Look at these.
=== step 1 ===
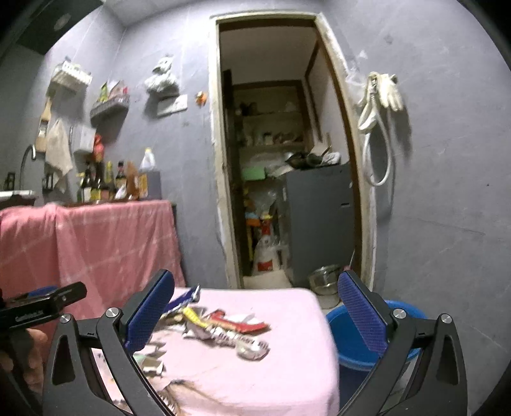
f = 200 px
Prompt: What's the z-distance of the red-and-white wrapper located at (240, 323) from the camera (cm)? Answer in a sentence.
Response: The photo places the red-and-white wrapper located at (240, 323) at a depth of 30.4cm.

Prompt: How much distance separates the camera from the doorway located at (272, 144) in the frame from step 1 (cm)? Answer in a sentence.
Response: Seen from the camera, the doorway located at (272, 144) in the frame from step 1 lies at a depth of 207.5cm.

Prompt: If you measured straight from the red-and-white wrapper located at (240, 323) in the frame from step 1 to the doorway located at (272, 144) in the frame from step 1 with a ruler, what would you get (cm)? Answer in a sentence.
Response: A string stretched from the red-and-white wrapper located at (240, 323) in the frame from step 1 to the doorway located at (272, 144) in the frame from step 1 would measure 202.2cm.

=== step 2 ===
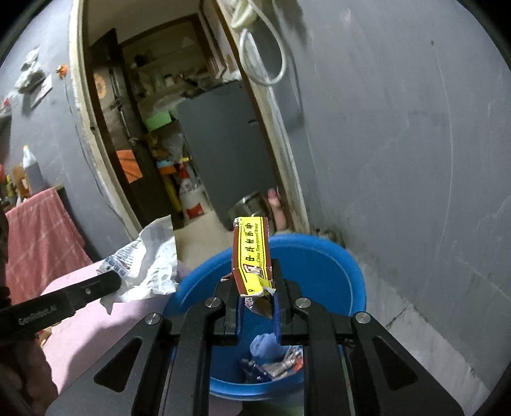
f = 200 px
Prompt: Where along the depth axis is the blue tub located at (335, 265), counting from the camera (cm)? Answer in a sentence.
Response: The blue tub located at (335, 265) has a depth from the camera of 24.6cm.

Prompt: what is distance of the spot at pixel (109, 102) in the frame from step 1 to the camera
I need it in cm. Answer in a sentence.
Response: From the lens, the spot at pixel (109, 102) in the frame from step 1 is about 73.7cm away.

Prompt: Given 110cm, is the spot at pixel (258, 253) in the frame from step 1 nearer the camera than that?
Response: No

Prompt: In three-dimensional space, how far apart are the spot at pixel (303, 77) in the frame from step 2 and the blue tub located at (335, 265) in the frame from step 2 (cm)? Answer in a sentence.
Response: Taking depth into account, the spot at pixel (303, 77) in the frame from step 2 and the blue tub located at (335, 265) in the frame from step 2 are 64.3cm apart.

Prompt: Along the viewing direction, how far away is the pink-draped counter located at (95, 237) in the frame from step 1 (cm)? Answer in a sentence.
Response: The pink-draped counter located at (95, 237) in the frame from step 1 sits 36.1cm from the camera.

